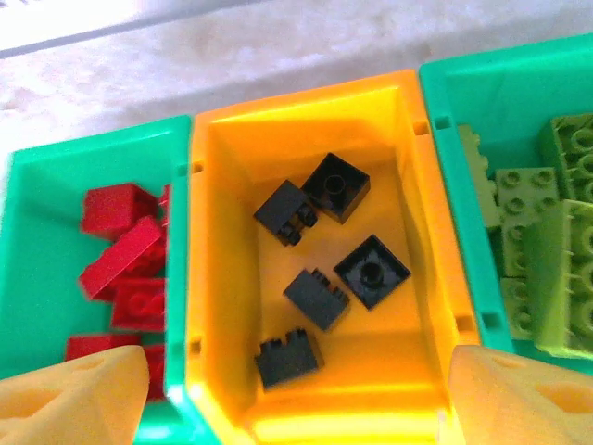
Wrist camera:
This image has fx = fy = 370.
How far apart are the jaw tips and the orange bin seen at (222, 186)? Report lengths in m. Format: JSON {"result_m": 0.130}
